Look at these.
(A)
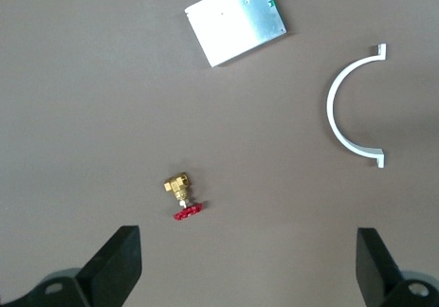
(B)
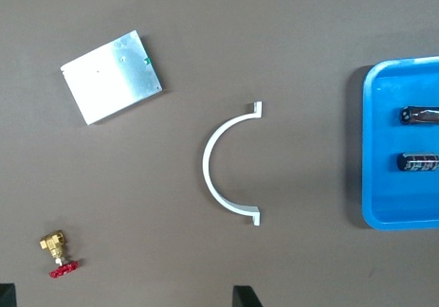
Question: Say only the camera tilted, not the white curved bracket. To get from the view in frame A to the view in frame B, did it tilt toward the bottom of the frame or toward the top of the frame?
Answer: Toward the top of the frame

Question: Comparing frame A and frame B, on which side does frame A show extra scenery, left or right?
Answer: Left

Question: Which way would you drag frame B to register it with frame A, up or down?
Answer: Up

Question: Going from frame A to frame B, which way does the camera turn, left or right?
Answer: Right

